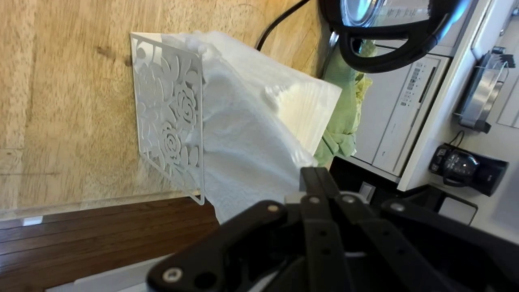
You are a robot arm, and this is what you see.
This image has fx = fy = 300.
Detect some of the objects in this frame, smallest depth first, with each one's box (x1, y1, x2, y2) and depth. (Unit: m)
1. white metal napkin holder: [131, 33, 205, 205]; 0.288 m
2. black kettle: [319, 0, 470, 73]; 0.451 m
3. green cloth: [314, 41, 376, 166]; 0.655 m
4. white dishwasher: [346, 55, 450, 182]; 1.578 m
5. black coffee maker: [429, 144, 508, 196]; 1.646 m

